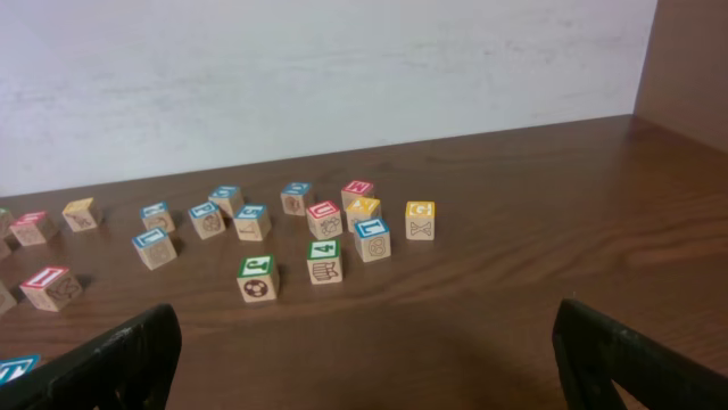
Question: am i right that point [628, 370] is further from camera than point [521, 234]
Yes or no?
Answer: no

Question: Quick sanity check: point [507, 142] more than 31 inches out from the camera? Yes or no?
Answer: no

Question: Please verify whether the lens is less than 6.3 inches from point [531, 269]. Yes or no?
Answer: no

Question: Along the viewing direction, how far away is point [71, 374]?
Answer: Roughly 2.3 inches.

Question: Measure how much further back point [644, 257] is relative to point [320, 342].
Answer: Around 2.0 inches, I think.

